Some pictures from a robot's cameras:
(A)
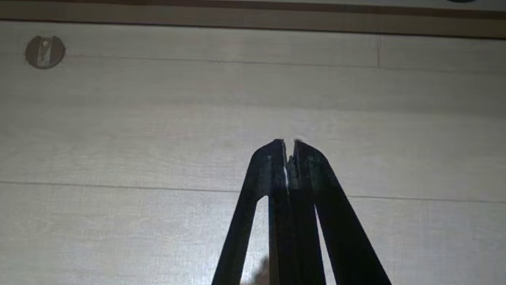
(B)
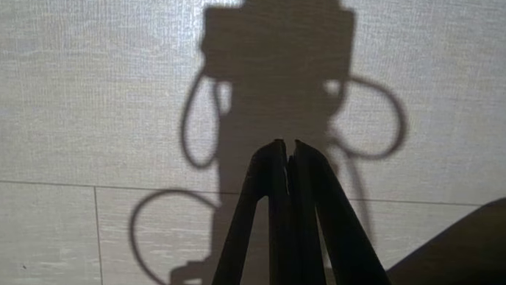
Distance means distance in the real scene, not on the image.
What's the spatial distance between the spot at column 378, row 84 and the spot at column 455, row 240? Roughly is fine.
~19 cm.
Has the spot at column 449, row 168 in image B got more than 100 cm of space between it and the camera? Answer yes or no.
No.
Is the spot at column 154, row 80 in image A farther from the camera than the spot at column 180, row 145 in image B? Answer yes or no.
Yes.
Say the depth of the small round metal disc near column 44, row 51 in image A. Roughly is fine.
~73 cm.
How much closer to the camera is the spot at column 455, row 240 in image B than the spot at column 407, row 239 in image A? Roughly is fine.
16 cm.
